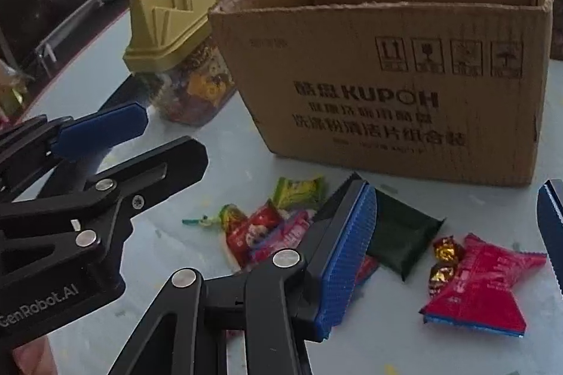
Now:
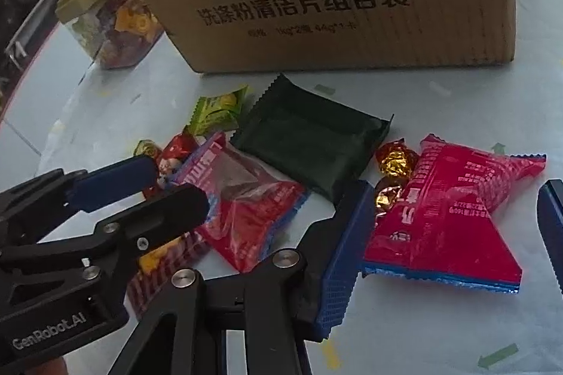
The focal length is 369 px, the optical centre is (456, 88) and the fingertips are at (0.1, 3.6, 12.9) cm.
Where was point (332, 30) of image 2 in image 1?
[404, 151]
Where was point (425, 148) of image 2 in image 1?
[470, 245]
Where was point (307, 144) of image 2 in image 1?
[380, 232]
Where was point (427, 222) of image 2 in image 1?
[472, 291]
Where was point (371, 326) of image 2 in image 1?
[423, 356]
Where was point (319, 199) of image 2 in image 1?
[388, 270]
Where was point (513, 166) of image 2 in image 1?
[525, 260]
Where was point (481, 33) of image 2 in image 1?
[511, 167]
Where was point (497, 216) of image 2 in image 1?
[514, 290]
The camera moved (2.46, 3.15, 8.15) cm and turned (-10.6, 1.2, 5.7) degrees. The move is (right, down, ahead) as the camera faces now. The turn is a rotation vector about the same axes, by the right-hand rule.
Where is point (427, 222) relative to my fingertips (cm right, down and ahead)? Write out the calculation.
Same point in image 1: (472, 291)
Lens distortion: too large to triangulate
Estimated depth ≈ 12.0 cm
Right of the camera ≈ -1.0 cm
Down from the camera ≈ 4.6 cm
From the fingertips = (right, down, depth) - fingertips = (-1.0, 4.6, 12.0) - (0.1, 3.6, 12.9) = (-1.1, 1.0, -0.9) cm
Between the fingers? yes
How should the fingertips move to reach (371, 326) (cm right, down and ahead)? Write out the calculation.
Same point in image 1: (423, 356)
Lens distortion: too large to triangulate
Estimated depth ≈ 12.3 cm
Right of the camera ≈ -3.4 cm
Down from the camera ≈ 9.6 cm
From the fingertips = (right, down, depth) - fingertips = (-3.4, 9.6, 12.3) - (0.1, 3.6, 12.9) = (-3.5, 6.0, -0.6) cm
Between the fingers? no
